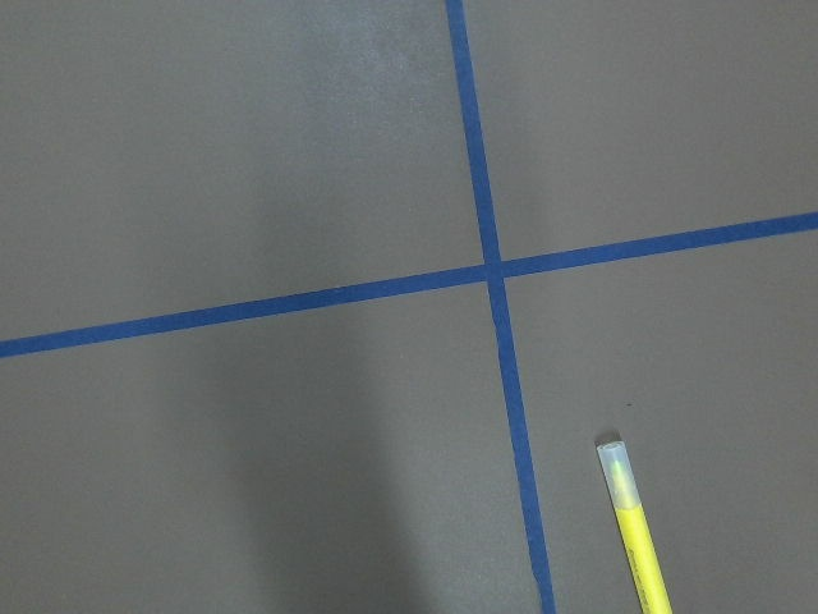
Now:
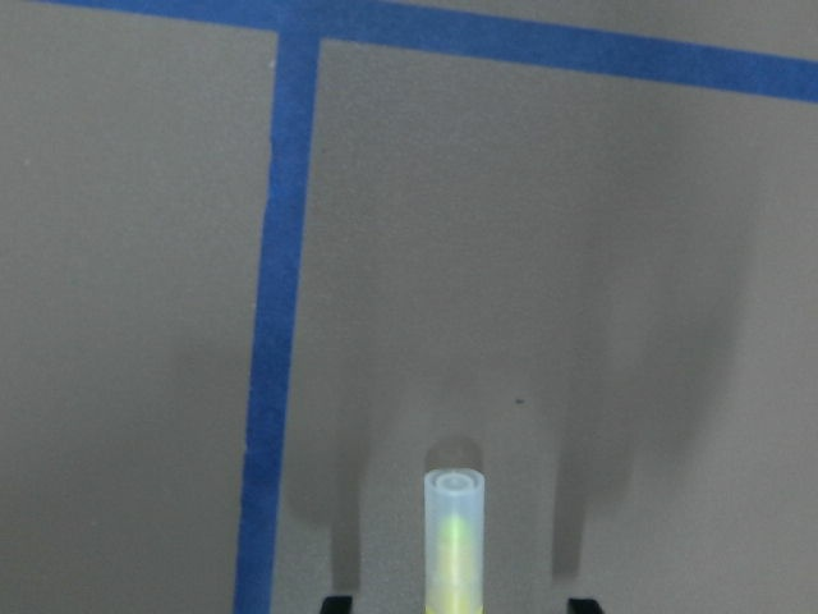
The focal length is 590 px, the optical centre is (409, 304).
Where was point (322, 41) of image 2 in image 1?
[504, 279]
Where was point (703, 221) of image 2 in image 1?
[683, 304]
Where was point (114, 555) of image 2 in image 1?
[468, 519]
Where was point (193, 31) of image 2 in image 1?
[454, 290]
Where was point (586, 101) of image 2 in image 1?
[616, 271]
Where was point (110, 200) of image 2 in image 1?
[436, 363]
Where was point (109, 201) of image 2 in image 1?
[436, 364]
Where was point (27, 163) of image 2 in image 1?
[401, 357]
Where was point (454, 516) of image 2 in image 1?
[615, 460]
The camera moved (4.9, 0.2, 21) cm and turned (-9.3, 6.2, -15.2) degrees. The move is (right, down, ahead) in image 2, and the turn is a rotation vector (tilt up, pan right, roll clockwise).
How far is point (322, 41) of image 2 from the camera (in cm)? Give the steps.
Same point in image 1: (504, 279)
Lens distortion: small
Without the rotation = (504, 279) rotated by (9.3, -6.2, 15.2) degrees = (457, 201)
Disparity in y = 201 - 41 = 160 px
Pixels from centre = 201 - 304 = -103 px
Depth = (focal length * move down - pixels from centre * move ahead) / disparity = (590 * 0.2 - (-103) * 21) / 160 = (118 - (-2163)) / 160 = 2281 / 160 = 14.3 cm
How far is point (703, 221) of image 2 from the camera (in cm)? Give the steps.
Same point in image 1: (683, 304)
Lens distortion: small
Without the rotation = (683, 304) rotated by (9.3, -6.2, 15.2) degrees = (613, 272)
Disparity in x = 613 - 703 = -90 px
Pixels from centre = 613 - 409 = 204 px
Depth = (focal length * move right - pixels from centre * move ahead) / disparity = (590 * 4.9 - 204 * 21) / (-90) = (2891 - 4284) / (-90) = -1393 / (-90) = 15.5 cm
